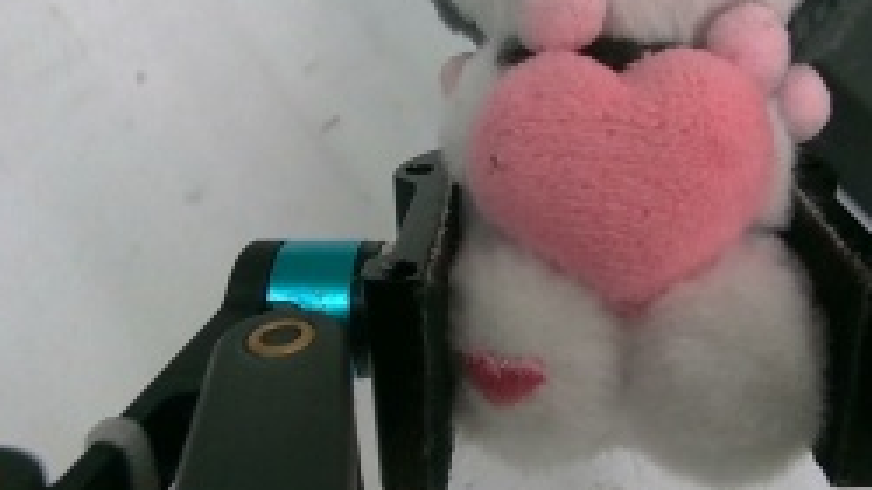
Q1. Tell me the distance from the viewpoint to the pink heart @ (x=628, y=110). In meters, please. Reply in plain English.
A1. Seen from the camera, the pink heart @ (x=628, y=110) lies at a depth of 0.074m.

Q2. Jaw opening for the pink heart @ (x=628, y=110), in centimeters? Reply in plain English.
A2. The breadth of the pink heart @ (x=628, y=110) is about 3.1cm.

